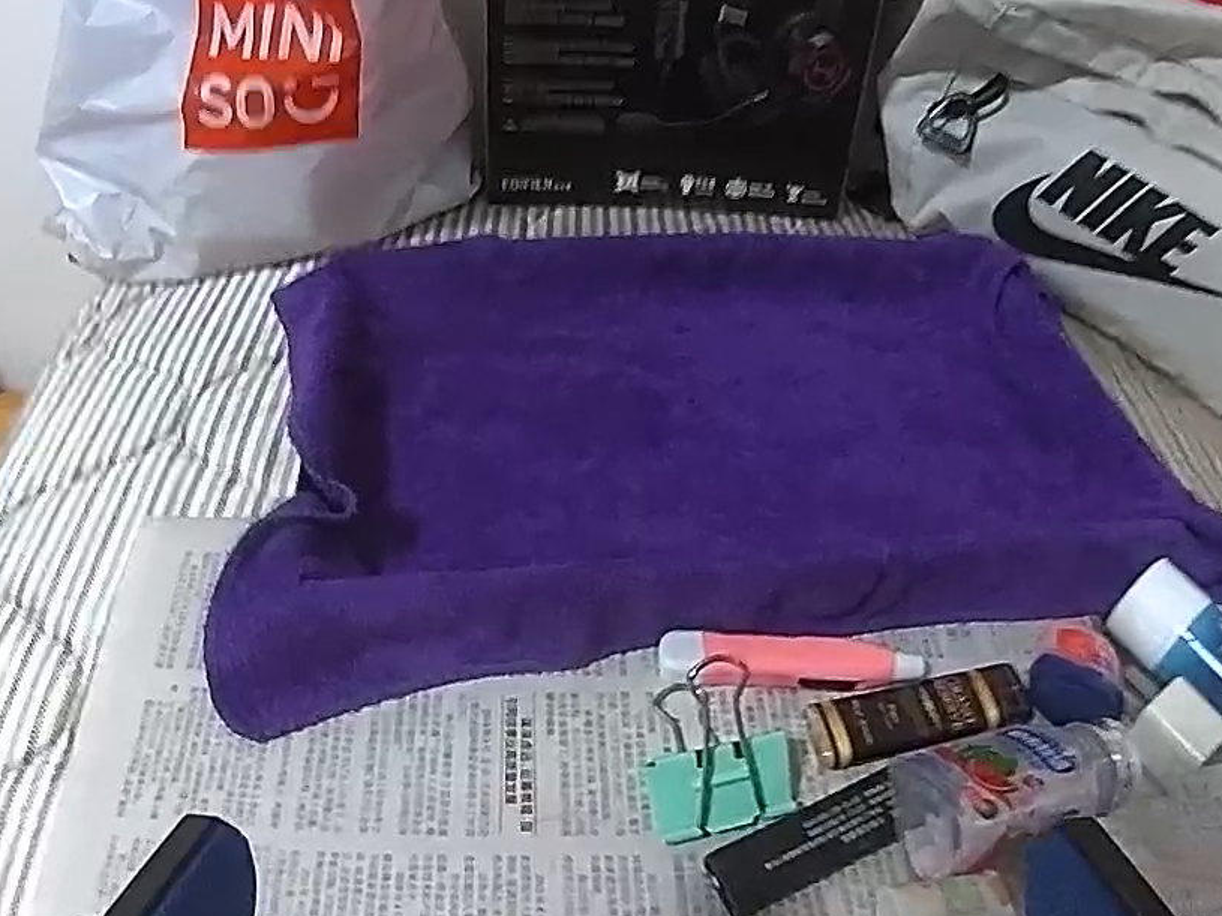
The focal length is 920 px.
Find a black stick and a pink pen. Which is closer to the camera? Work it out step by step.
Black stick: pixel (807, 853), depth ≈ 25.1 cm
Pink pen: pixel (786, 654), depth ≈ 29.8 cm
Depths: 25.1 < 29.8
Closer to the camera: black stick
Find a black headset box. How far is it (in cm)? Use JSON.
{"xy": [688, 17], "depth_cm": 42.0}
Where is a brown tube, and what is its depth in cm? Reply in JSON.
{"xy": [912, 715], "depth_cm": 28.5}
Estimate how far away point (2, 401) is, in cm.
64.5
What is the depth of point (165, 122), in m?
0.362
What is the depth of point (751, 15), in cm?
42.0
